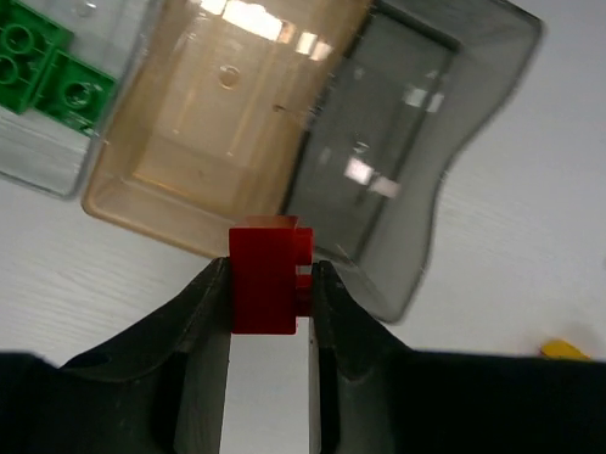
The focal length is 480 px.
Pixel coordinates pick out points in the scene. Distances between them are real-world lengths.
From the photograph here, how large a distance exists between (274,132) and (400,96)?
0.255 feet

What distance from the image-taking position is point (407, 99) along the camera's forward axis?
0.281 metres

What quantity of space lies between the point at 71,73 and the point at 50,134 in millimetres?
40

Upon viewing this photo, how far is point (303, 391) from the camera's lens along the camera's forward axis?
320 mm

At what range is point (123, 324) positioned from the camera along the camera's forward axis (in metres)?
0.283

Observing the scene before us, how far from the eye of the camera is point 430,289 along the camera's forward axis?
0.319 metres

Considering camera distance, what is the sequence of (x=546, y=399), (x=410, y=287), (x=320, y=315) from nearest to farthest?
(x=546, y=399) < (x=320, y=315) < (x=410, y=287)

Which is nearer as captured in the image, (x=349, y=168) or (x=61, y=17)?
(x=61, y=17)

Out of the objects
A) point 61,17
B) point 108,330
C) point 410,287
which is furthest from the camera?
point 410,287

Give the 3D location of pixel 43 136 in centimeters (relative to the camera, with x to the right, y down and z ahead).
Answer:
(-13.9, -4.8, 24.7)

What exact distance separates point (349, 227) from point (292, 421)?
0.140m

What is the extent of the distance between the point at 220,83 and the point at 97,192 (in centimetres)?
9.0

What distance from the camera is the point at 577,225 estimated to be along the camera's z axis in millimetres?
329

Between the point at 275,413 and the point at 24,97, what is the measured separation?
0.790ft

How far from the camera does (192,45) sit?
25.0cm

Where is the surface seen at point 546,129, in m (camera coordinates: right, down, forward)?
(0.155, -0.062, 0.306)

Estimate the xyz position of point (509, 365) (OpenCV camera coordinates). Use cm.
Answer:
(1.5, 1.0, 3.5)

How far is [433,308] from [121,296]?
20.1 cm

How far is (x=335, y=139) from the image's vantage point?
0.278 metres

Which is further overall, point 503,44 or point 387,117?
point 387,117

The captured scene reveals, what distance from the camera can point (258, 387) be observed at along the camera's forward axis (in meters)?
0.312

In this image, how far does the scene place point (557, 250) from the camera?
0.331m

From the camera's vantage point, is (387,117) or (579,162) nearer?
(387,117)
